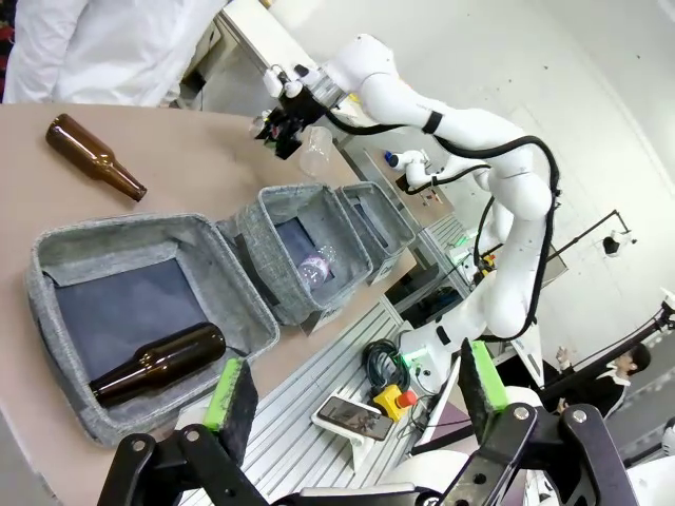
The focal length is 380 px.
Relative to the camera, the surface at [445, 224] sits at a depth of 246 centimetres.
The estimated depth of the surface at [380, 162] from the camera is 213 centimetres.
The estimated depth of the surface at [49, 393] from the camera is 31 centimetres.
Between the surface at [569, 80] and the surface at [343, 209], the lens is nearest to the surface at [343, 209].
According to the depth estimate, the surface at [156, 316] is 47 centimetres from the camera.
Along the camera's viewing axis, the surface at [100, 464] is 31 centimetres out.
